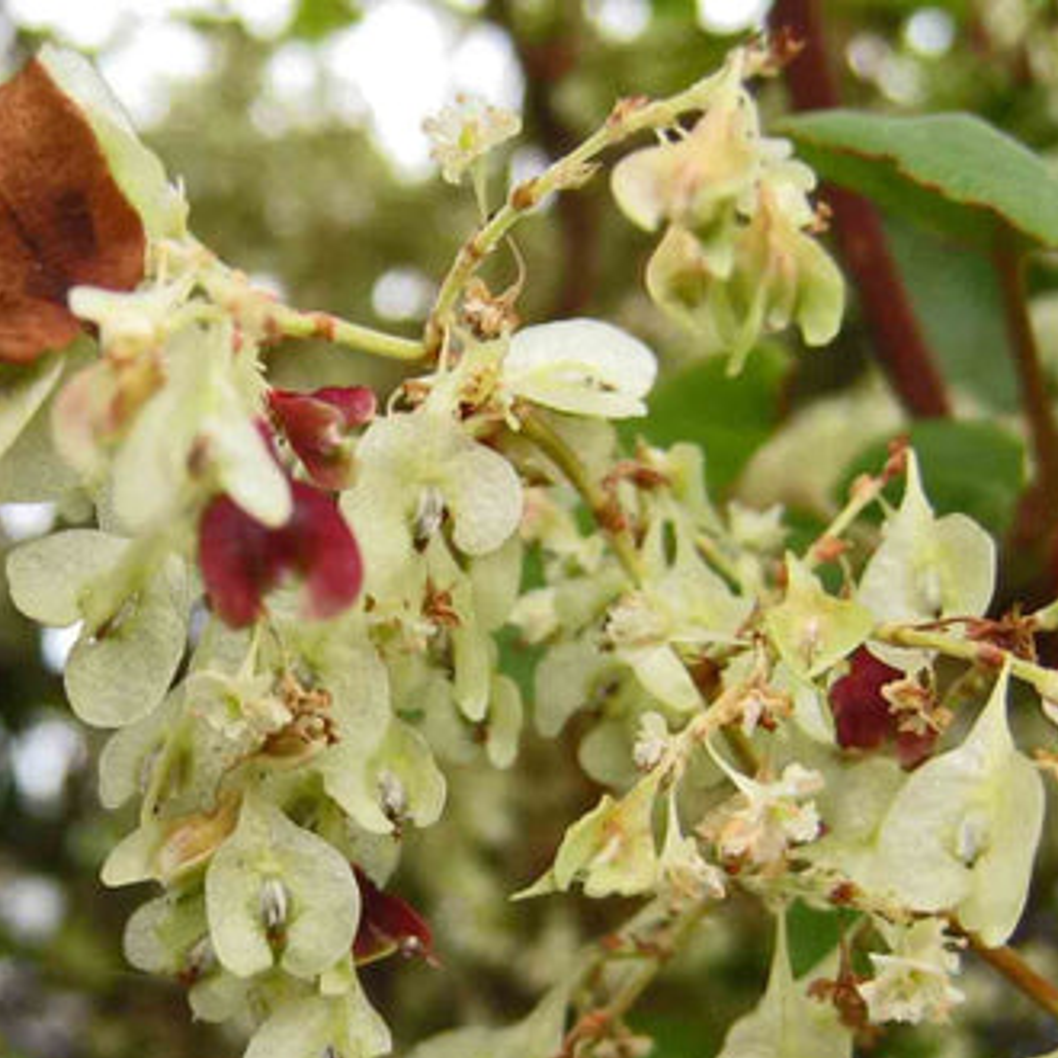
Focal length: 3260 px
the winged seed pod @ (966, 828) camera distance = 5.4 inches
the brown dried seed camera distance = 5.1 inches
the point at (238, 838) camera distance = 5.4 inches
the point at (940, 476) camera distance = 7.3 inches
